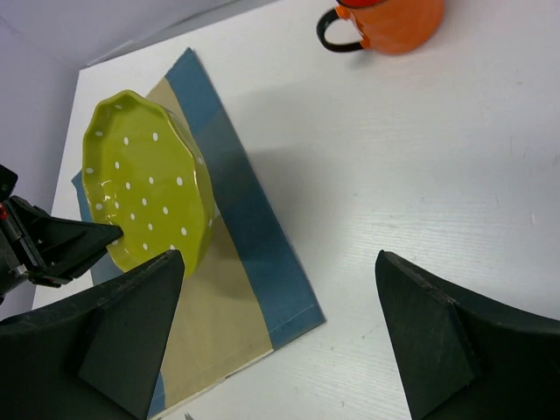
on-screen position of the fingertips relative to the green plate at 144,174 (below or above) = Below
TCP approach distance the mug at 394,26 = 25 cm
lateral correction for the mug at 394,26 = Right
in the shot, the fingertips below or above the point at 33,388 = Above
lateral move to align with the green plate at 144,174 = 13 cm to the left
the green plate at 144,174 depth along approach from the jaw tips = 17 cm
